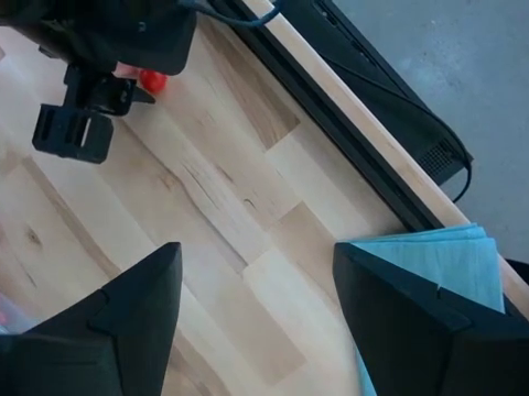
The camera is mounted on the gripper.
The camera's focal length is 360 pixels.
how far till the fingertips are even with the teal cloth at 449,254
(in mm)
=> About 152 mm along the axis.
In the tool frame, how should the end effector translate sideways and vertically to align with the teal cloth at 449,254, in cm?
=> The gripper should go 16 cm to the right and 9 cm down.
